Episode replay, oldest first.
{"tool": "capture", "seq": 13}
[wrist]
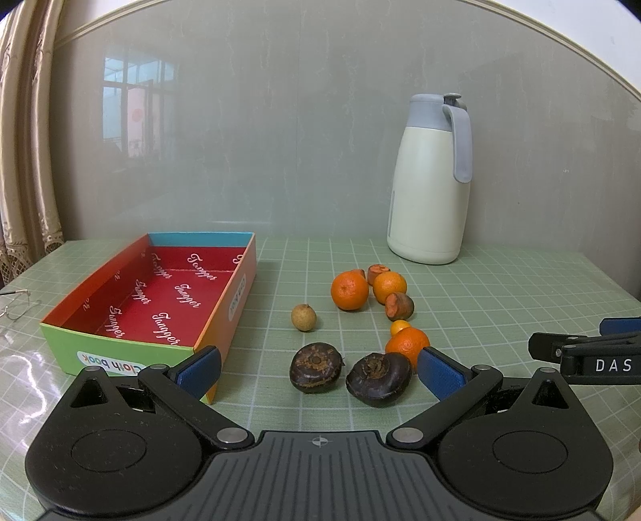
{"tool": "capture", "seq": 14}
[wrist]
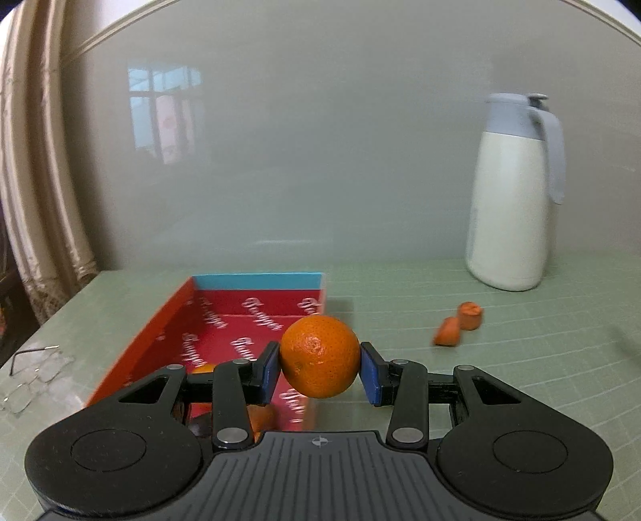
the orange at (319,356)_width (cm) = 3.6
